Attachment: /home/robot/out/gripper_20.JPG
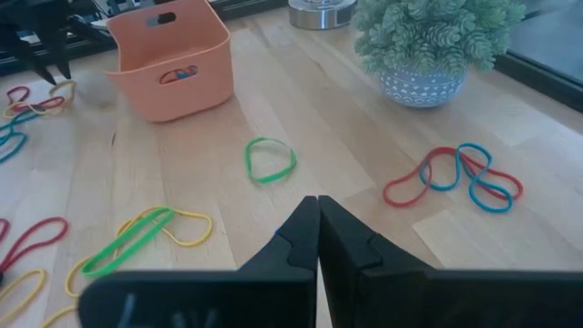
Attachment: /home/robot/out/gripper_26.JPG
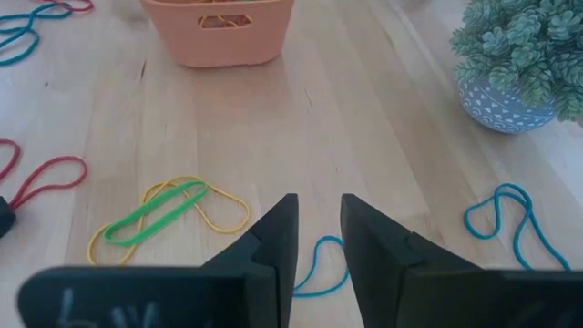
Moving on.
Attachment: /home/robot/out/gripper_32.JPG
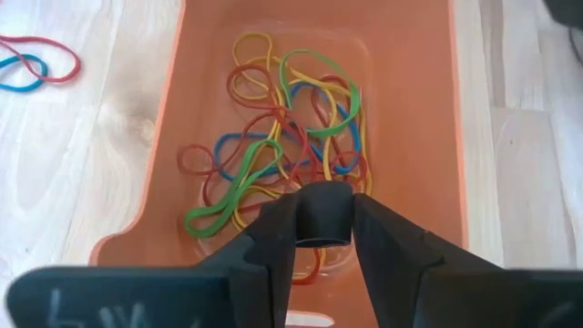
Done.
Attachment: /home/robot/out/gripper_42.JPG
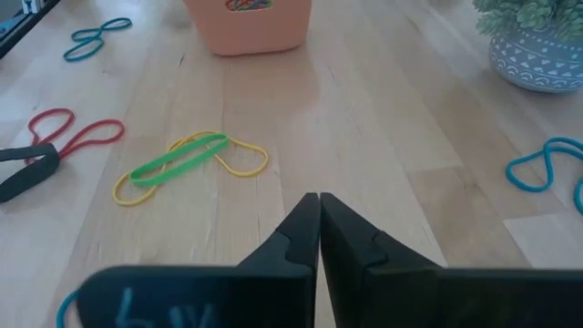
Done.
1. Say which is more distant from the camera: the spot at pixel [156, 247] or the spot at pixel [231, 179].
the spot at pixel [231, 179]
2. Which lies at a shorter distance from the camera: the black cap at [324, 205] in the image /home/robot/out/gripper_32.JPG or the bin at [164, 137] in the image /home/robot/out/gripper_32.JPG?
the black cap
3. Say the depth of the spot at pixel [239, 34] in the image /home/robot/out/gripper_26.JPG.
27.7 centimetres
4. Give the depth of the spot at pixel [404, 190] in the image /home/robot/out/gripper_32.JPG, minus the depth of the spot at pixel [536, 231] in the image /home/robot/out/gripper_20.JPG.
-6.0 centimetres
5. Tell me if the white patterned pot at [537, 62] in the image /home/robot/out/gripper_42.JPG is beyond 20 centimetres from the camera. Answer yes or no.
yes
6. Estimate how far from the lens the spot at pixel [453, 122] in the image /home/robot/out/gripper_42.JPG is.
25.7 centimetres
